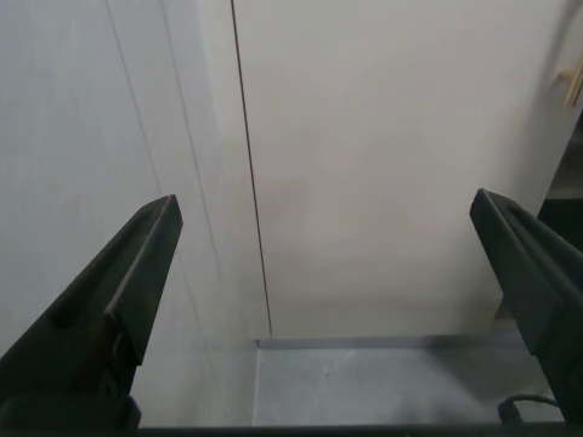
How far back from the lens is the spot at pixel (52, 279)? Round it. The camera is 7 inches from the spot at pixel (52, 279).
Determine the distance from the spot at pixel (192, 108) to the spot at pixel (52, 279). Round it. About 9 inches apart.
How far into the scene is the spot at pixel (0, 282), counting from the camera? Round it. Roughly 6 inches from the viewpoint.
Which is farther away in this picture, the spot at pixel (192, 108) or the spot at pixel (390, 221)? The spot at pixel (390, 221) is further.
